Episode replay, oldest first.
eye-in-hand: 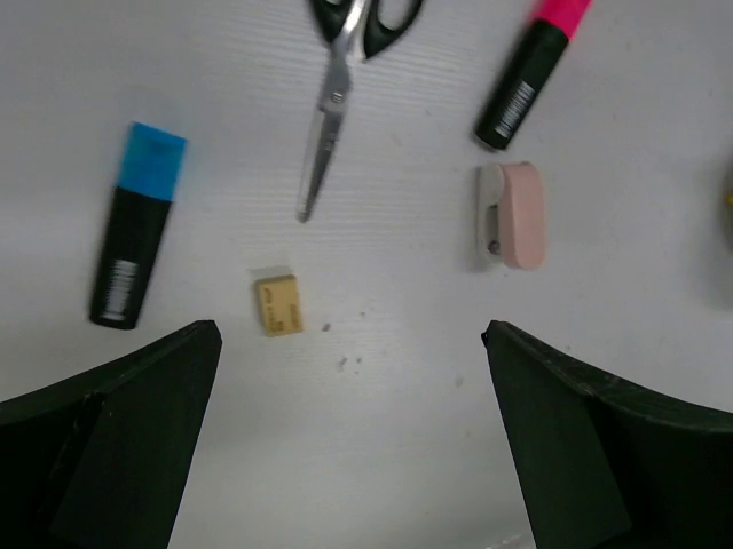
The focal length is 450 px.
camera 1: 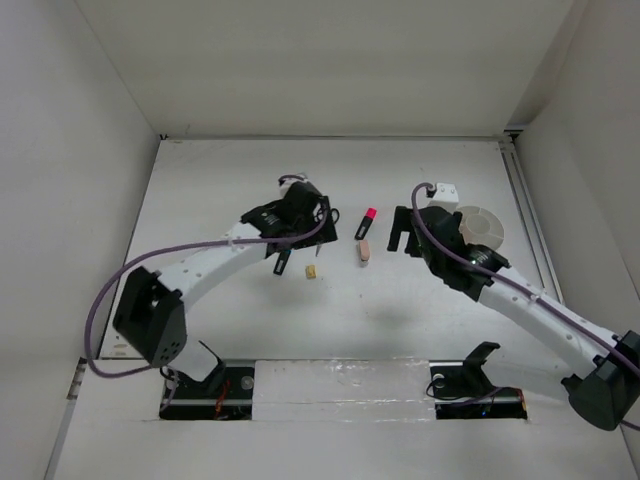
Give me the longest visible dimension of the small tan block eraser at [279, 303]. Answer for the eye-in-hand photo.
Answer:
Roughly 3.5 centimeters.
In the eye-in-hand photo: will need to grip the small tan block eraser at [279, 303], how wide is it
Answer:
It's about 2.3 centimeters across.
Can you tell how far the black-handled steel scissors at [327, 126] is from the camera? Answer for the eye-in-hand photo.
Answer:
The black-handled steel scissors at [327, 126] sits about 24.7 centimeters away.
